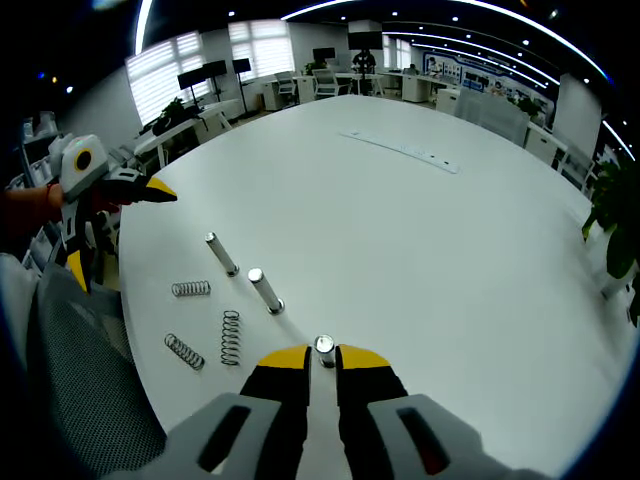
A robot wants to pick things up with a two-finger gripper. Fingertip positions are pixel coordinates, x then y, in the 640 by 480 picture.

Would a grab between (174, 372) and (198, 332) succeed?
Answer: Yes

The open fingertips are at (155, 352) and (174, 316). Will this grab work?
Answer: No

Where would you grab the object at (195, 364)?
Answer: [[176, 365], [191, 336]]

